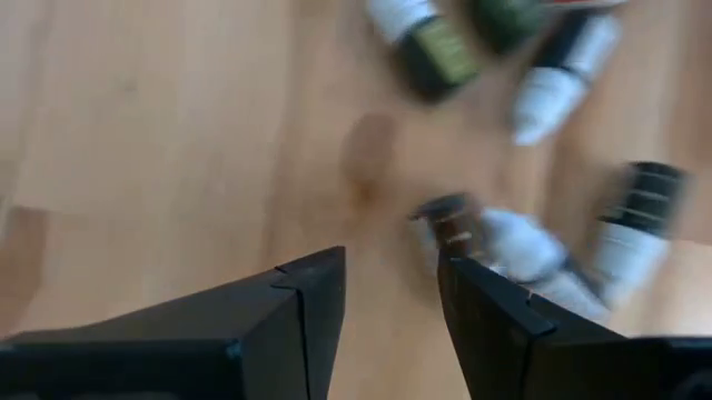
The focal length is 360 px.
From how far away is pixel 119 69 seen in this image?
123mm

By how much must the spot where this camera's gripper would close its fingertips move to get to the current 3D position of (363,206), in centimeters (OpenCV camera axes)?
(-1.0, -1.7, 2.1)

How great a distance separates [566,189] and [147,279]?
0.156 meters

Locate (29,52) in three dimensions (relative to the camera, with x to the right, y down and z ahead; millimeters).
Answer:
(-112, -50, 120)

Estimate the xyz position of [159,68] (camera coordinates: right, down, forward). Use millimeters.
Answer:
(-71, -46, 124)

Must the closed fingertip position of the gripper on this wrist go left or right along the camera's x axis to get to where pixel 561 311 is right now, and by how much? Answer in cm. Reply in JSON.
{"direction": "right", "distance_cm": 2.7}

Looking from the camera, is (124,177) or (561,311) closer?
(561,311)

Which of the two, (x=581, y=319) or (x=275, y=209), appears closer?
(x=581, y=319)

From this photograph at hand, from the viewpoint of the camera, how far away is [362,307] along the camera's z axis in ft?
0.426

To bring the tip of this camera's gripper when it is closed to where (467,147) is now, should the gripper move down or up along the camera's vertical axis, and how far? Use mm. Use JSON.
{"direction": "up", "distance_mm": 38}

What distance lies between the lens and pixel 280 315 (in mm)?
57

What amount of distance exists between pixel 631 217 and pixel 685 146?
4.8 centimetres

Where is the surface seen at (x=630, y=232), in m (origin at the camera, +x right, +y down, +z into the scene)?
(0.092, 0.011, 0.123)

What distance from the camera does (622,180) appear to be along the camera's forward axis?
130 millimetres

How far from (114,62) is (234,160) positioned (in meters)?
0.053

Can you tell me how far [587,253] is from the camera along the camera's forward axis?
0.446ft

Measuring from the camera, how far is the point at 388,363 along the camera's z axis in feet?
0.428

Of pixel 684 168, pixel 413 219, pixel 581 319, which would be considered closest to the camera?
pixel 581 319

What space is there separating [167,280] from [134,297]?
0.041ft

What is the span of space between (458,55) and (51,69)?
0.137 metres

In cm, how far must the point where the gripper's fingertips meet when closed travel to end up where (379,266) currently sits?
2.2

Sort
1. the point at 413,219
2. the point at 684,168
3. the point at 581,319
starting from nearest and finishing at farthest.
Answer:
the point at 581,319, the point at 413,219, the point at 684,168

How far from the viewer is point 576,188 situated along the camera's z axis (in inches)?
5.40

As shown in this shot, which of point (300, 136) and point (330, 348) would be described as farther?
point (300, 136)

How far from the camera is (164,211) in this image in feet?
0.407

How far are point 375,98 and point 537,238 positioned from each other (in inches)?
2.93

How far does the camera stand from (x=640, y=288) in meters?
0.139
